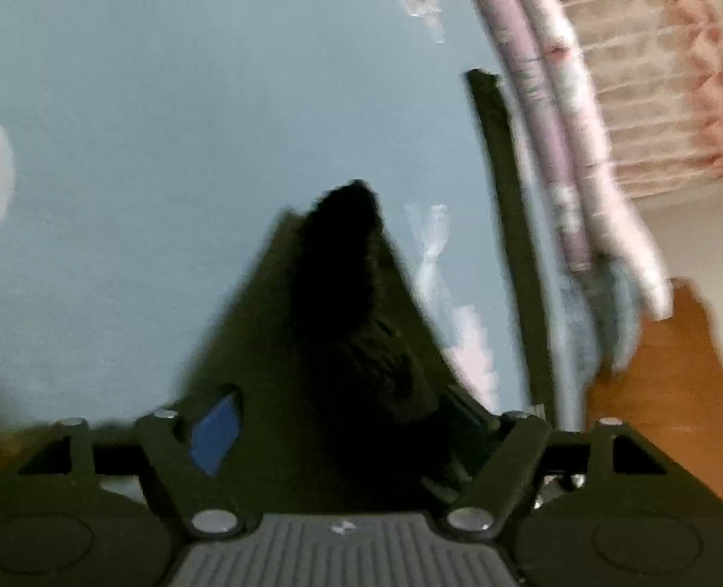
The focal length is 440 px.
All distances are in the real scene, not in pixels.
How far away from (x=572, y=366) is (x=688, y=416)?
555mm

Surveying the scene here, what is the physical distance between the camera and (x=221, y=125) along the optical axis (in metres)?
0.16

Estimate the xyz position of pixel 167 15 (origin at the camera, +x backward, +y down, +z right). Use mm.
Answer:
(-138, -116, -79)

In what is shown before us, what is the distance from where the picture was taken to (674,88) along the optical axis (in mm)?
1774

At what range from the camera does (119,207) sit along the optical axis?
0.12 metres

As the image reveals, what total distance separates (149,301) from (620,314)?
1.35 meters

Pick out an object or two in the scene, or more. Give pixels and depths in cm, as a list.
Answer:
- blue patterned bed sheet (173, 72): 14.2 cm
- quilt (540, 90): 93.0 cm
- black garment (348, 294): 16.0 cm

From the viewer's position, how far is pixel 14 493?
0.171ft

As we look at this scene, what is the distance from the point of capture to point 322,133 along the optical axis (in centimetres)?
22.1

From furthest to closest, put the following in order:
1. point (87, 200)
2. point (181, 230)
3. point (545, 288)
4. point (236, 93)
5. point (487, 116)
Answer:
point (545, 288) → point (487, 116) → point (236, 93) → point (181, 230) → point (87, 200)

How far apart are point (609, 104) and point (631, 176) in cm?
46.1

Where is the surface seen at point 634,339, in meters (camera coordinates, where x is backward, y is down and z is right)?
(-1.220, 0.155, 0.910)

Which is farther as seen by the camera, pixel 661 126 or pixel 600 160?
pixel 661 126

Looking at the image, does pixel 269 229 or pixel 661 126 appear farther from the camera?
pixel 661 126

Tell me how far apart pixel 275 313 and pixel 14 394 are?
11.2 centimetres

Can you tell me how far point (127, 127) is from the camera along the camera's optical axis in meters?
0.13

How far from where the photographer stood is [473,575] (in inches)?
1.96

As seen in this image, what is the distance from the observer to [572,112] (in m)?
0.95
